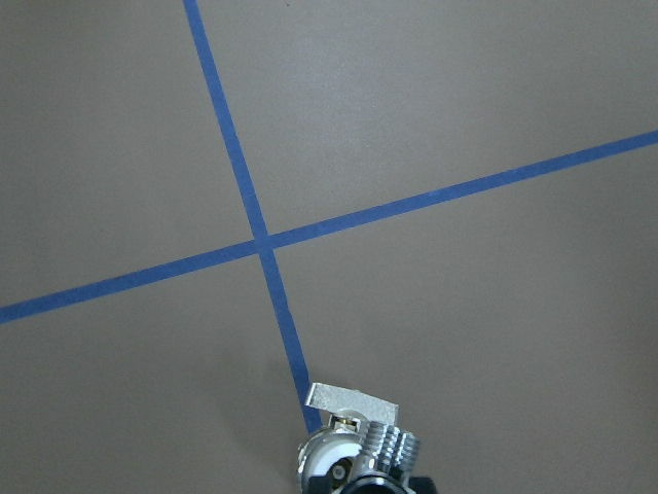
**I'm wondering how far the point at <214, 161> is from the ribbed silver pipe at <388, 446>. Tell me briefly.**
Roughly 9.0 inches in a straight line.

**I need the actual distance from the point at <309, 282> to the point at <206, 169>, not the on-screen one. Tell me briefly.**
approx 4.2 inches

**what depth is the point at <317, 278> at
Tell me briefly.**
About 12.4 inches.

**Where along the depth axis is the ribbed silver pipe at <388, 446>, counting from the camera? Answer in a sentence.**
It's about 7.0 inches away.

